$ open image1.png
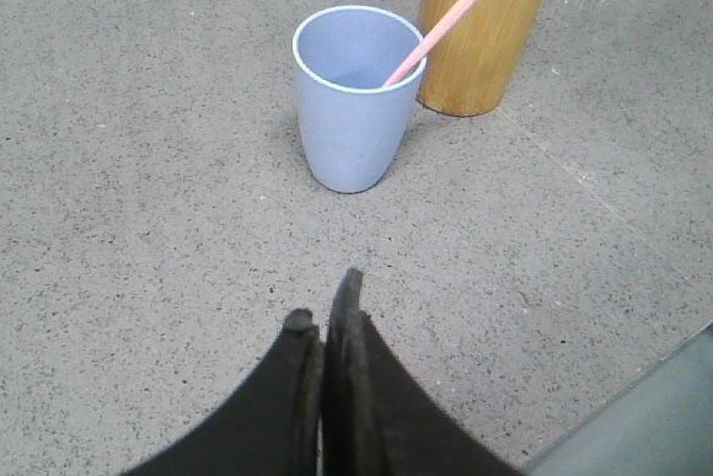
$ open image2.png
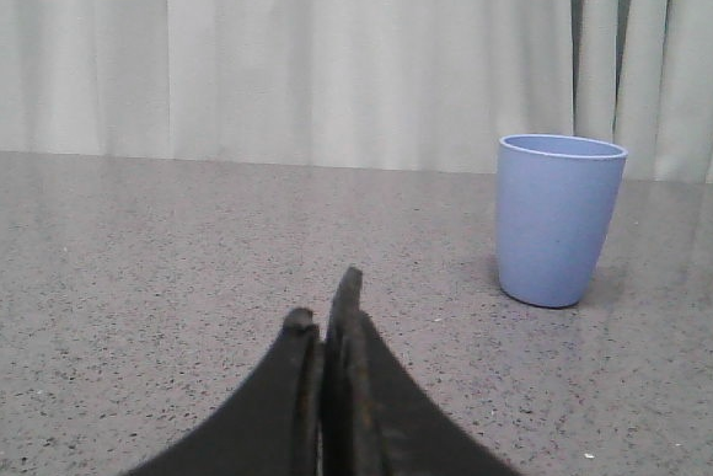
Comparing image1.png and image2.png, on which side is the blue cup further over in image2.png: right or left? right
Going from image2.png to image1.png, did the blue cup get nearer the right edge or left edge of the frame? left edge
